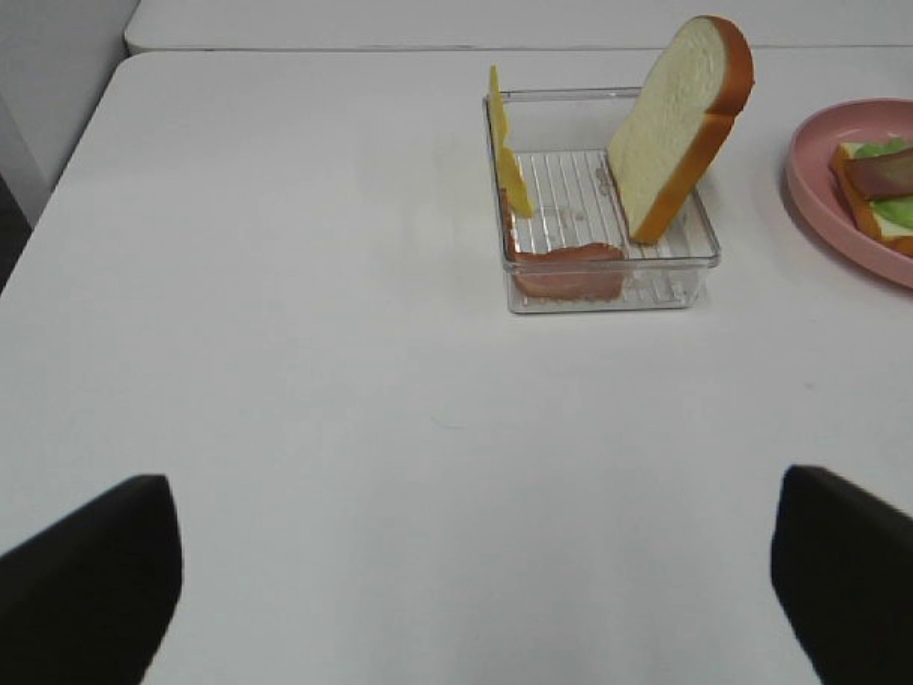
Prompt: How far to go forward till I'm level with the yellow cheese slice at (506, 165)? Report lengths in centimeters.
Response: Estimated 42.5cm.

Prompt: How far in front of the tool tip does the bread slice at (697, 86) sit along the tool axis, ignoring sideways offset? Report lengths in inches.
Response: I'd say 15.1in.

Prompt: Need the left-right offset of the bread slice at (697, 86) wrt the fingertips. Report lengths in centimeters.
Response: About 14.3cm right.

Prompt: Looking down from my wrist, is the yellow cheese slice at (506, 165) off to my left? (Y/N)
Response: N

